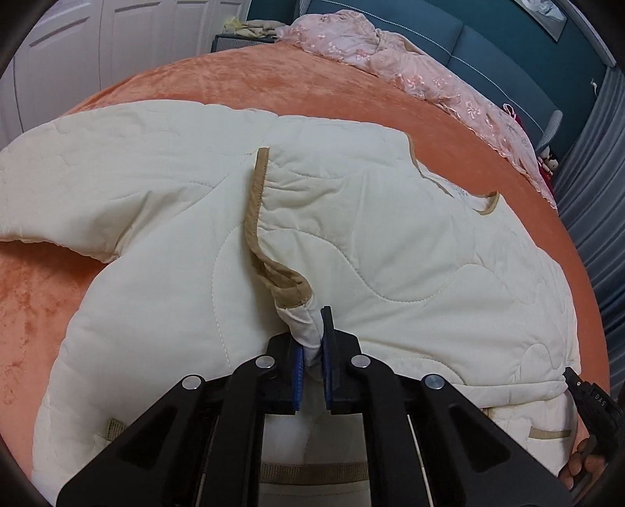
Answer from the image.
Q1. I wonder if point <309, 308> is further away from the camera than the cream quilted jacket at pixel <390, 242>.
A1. No.

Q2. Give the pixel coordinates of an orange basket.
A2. I don't see an orange basket.

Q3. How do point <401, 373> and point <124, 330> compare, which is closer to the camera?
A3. Point <124, 330> is closer to the camera.

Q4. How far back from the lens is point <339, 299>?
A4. Somewhere near 11.5 cm.

